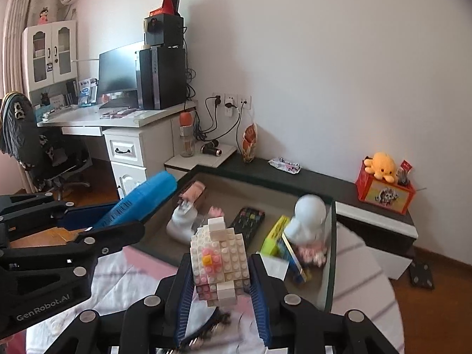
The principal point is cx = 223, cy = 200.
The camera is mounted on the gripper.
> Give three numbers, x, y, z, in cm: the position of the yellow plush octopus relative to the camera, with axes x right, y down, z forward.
(81.9, -20.2, 86.2)
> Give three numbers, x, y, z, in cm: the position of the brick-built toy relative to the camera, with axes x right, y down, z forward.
(0.0, 2.4, 9.2)
